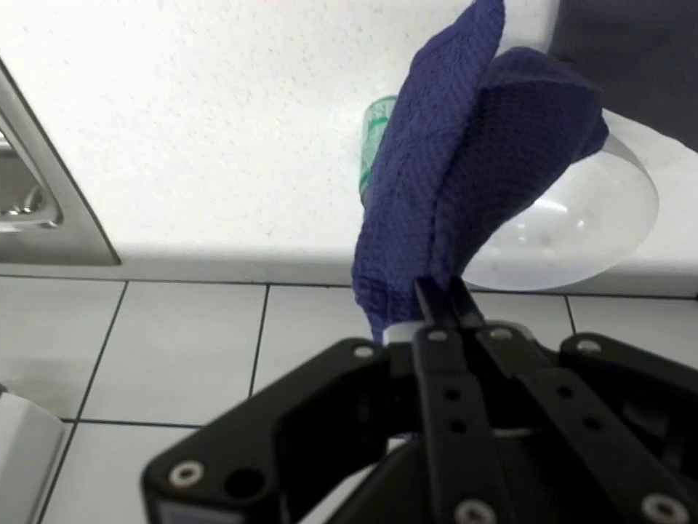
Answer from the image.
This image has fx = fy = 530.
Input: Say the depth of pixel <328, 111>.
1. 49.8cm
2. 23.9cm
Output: 1
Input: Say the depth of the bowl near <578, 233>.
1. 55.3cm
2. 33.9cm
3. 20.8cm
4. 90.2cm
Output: 1
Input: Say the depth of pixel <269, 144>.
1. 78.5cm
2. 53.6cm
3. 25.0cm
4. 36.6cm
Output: 2
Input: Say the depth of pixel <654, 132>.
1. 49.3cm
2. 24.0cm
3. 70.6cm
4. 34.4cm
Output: 1
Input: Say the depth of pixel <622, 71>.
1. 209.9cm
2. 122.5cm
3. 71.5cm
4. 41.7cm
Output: 4
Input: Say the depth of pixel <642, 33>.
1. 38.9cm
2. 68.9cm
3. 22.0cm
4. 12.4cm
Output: 1
